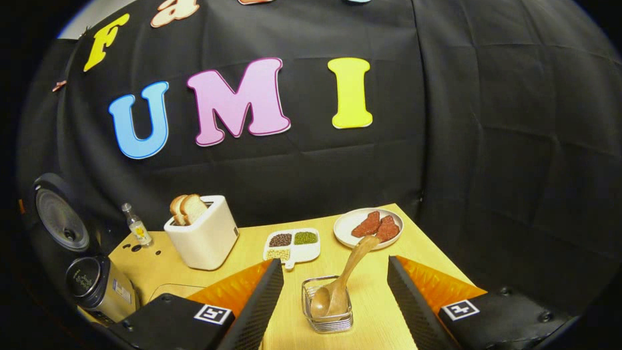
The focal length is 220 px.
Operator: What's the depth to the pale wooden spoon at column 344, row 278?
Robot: approximately 30.6 centimetres
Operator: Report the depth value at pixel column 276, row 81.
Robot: approximately 69.9 centimetres
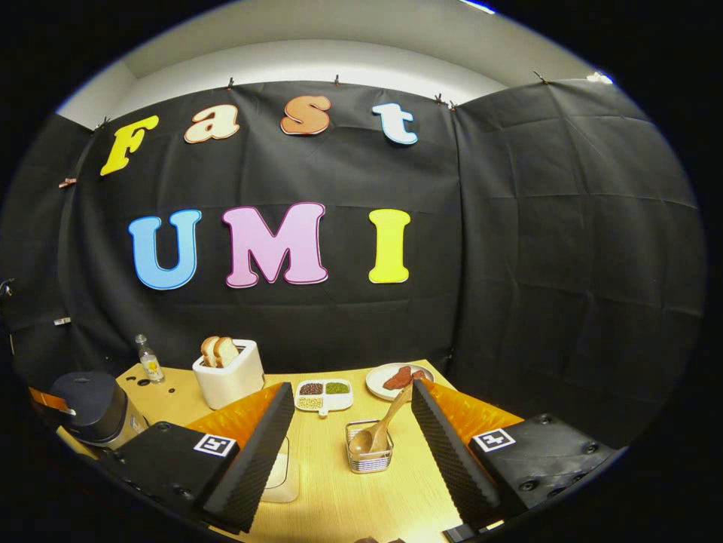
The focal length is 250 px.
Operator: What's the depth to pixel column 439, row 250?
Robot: approximately 104.0 centimetres
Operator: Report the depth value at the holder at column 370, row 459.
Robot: approximately 28.0 centimetres
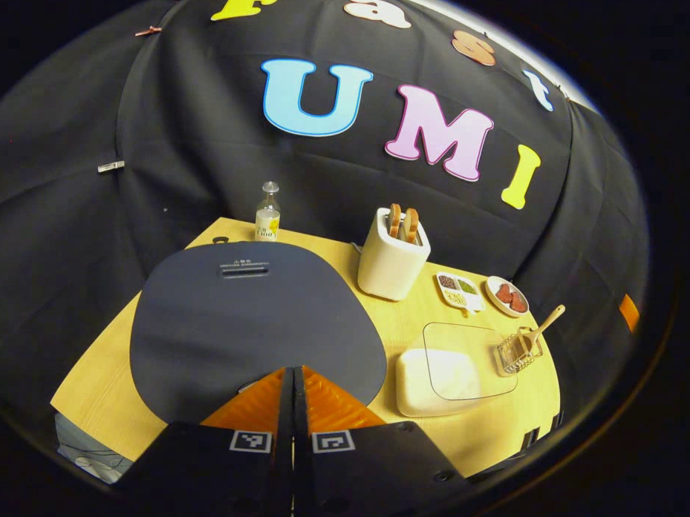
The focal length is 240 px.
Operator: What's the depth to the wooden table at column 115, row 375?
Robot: approximately 18.9 centimetres
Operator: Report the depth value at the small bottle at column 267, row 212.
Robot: approximately 58.1 centimetres
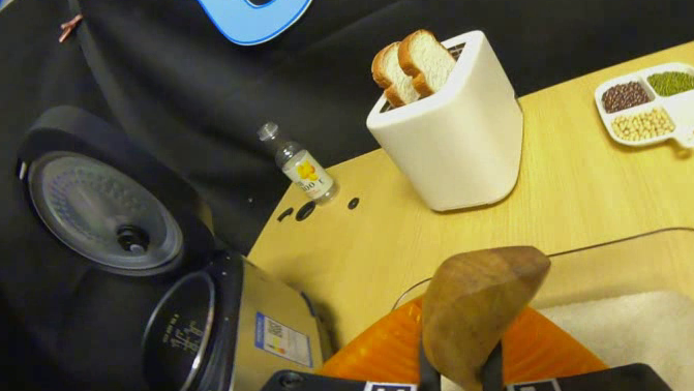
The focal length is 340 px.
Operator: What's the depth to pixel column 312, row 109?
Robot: approximately 69.3 centimetres
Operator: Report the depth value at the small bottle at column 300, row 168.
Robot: approximately 59.3 centimetres
